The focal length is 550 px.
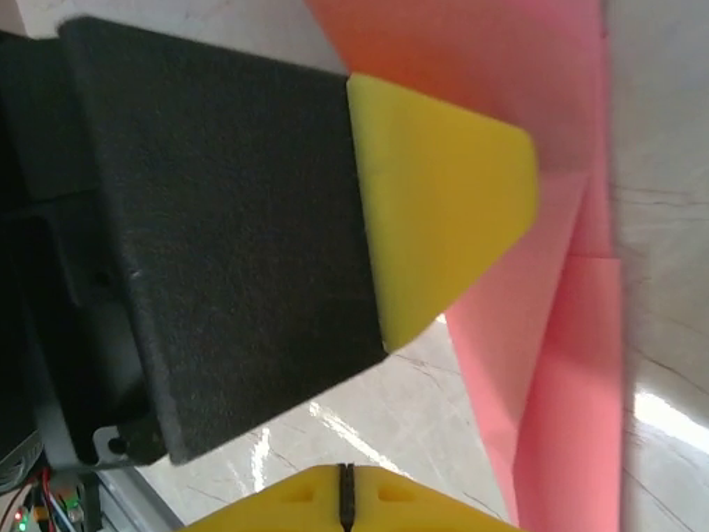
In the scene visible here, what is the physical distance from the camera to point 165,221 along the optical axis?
0.204 feet

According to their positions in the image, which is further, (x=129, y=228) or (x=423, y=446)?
(x=423, y=446)

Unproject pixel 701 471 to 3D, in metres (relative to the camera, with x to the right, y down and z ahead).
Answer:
(0.064, 0.038, 0.101)

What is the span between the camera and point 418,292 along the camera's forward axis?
0.233ft

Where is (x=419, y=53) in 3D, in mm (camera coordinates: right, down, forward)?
(14, -47, 123)

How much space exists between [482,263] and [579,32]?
0.165 feet

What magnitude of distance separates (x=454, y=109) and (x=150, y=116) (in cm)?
3.9

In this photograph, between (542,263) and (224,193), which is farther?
(542,263)

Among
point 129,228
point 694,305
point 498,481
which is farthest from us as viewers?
point 498,481

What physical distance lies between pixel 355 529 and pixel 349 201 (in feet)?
0.133

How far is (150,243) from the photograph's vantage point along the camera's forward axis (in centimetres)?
6.2

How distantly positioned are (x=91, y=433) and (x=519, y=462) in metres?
0.093

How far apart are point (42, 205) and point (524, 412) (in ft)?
0.340

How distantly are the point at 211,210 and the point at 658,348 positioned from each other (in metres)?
0.085

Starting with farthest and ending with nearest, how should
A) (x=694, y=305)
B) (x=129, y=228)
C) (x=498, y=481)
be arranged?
(x=498, y=481)
(x=694, y=305)
(x=129, y=228)

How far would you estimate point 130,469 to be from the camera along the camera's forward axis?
308 mm

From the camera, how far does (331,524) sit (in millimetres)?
68

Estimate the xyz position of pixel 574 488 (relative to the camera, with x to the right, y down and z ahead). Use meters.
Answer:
(0.048, 0.049, 0.119)

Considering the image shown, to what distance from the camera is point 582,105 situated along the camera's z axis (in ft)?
0.336

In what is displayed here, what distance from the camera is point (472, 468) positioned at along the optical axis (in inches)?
5.40

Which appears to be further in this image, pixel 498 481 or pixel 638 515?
pixel 498 481

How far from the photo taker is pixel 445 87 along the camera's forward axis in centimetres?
12.1

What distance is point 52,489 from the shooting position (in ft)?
1.302
